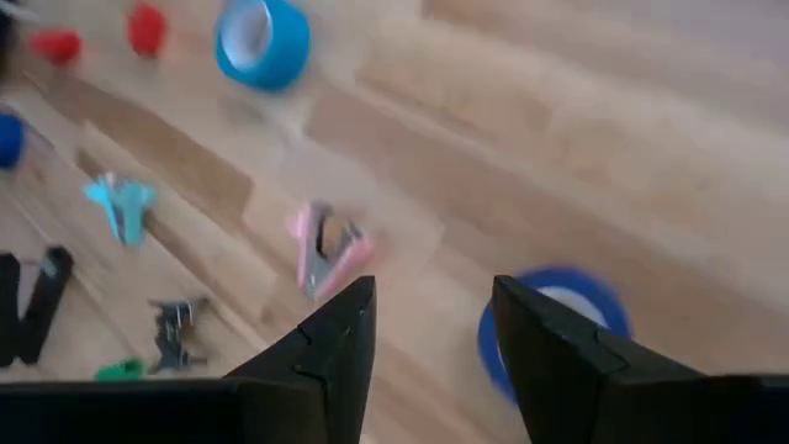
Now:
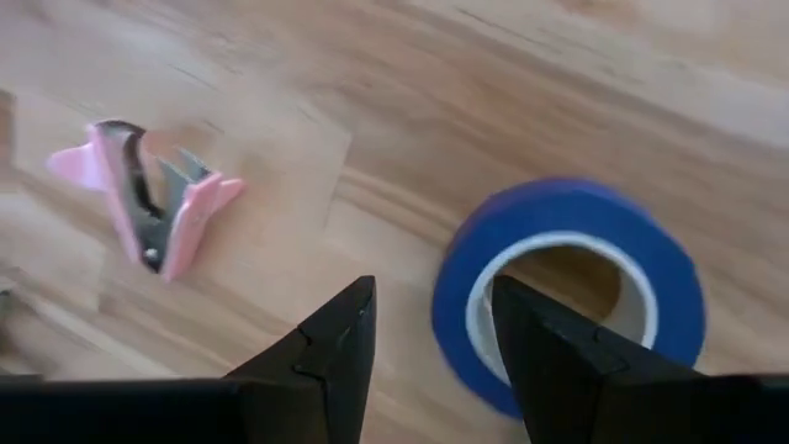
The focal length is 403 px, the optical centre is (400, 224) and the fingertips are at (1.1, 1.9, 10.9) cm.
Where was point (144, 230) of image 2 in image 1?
[313, 267]
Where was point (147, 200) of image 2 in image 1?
[320, 250]
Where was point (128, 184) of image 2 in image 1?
[314, 238]
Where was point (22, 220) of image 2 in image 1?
[235, 255]
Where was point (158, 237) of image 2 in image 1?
[320, 272]
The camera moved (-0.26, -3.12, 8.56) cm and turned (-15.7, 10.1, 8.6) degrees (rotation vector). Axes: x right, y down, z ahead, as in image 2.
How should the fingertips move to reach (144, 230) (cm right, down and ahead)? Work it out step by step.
Match in image 1: (313, 267)
Lens distortion: small
With the camera's turn undone = (313, 267) rotated by (15.7, -10.1, -8.6) degrees = (234, 174)
Shift in x = 234 - 144 = 90 px
Pixels from centre = 234 - 400 = -166 px
Depth = (focal length × move right - pixels from centre × move ahead) / shift = (403 × (-0.26) - (-166) × 8.56) / 90 = (-104.78 - (-1420.96)) / 90 = 1316.18 / 90 = 14.6 cm
Right of the camera = (x - centre x) × depth / focal length = (144 - 400) × 14.6 / 403 = -9.3 cm
Down from the camera = (y - centre y) × depth / focal length = (230 - 224) × 14.6 / 403 = 0.2 cm
Offset = (right, down, depth) - fingertips = (-9.3, 0.2, 14.6) - (1.1, 1.9, 10.9) = (-10.4, -1.7, 3.7) cm
Would the fingertips close on that exact spot? no
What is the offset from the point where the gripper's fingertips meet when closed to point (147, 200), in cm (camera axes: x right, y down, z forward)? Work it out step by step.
Match in image 1: (320, 250)
Lens distortion: small
With the camera's turn undone = (320, 250) rotated by (15.7, -10.1, -8.6) degrees = (237, 155)
Shift in x = 237 - 147 = 90 px
Pixels from centre = 237 - 400 = -163 px
Depth = (focal length × move right - pixels from centre × move ahead) / shift = (403 × (-0.26) - (-163) × 8.56) / 90 = (-104.78 - (-1395.28)) / 90 = 1290.5 / 90 = 14.3 cm
Right of the camera ≈ -9.1 cm
Down from the camera ≈ -0.9 cm
Offset = (right, down, depth) - fingertips = (-9.1, -0.9, 14.3) - (1.1, 1.9, 10.9) = (-10.2, -2.8, 3.4) cm
Would the fingertips close on that exact spot? no
